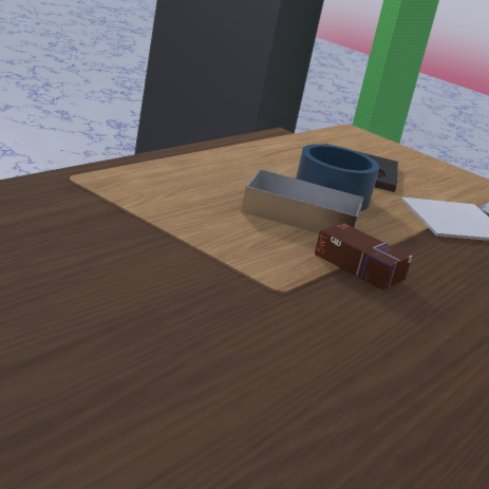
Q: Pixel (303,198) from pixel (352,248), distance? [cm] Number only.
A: 15.5
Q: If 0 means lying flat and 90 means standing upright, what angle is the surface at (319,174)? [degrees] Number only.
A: 90
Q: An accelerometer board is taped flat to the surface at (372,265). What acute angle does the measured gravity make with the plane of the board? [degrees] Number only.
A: 0
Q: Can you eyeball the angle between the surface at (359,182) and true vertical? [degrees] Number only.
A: 0
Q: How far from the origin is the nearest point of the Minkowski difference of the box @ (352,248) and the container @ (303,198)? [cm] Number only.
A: 1.9
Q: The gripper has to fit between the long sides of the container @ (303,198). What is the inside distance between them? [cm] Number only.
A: 6.2
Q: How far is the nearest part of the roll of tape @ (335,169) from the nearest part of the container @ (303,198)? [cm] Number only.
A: 1.2
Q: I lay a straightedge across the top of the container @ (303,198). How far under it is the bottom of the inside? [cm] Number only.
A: 2.7
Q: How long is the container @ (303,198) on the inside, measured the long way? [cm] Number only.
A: 11.7
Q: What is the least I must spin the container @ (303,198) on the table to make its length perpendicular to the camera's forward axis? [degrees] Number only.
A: 14
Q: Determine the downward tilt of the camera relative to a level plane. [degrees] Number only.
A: 24
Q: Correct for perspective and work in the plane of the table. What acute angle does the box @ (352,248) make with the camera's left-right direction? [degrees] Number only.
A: 41
